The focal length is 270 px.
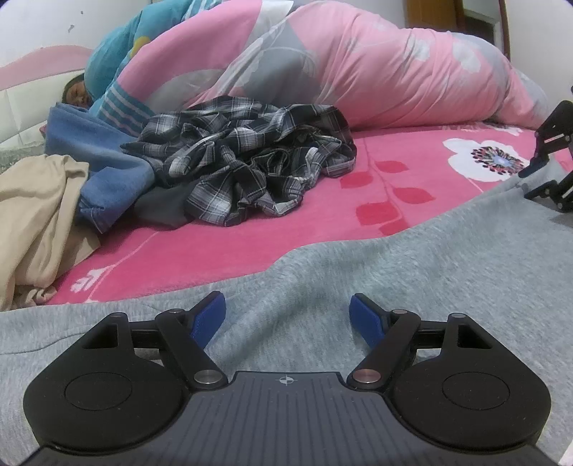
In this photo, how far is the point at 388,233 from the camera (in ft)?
0.750

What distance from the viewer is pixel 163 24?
0.388 m

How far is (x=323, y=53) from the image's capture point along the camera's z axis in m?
0.384

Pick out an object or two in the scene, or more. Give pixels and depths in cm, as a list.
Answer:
- grey garment (322,287): 14.5 cm
- sleeper (77,94): 66.4 cm
- pink quilt (358,72): 39.8 cm

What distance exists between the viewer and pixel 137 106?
418 millimetres

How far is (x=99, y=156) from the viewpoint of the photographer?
28.5 centimetres

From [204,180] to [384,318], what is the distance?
9.94 inches

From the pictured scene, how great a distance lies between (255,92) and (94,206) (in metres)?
0.309

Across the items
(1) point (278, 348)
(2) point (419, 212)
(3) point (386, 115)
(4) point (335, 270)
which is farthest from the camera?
(3) point (386, 115)

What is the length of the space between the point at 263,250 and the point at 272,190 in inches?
3.29

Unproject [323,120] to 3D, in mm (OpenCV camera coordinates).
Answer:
(46, -152, 328)

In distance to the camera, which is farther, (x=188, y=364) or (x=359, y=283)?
(x=359, y=283)

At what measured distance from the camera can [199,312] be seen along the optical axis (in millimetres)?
110

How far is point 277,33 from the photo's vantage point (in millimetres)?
368

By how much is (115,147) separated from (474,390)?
453 millimetres

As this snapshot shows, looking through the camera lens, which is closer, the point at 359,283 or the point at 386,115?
the point at 359,283

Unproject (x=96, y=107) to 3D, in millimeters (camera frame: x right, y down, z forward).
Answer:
(-436, -294, 444)

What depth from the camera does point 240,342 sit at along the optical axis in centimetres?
12.2
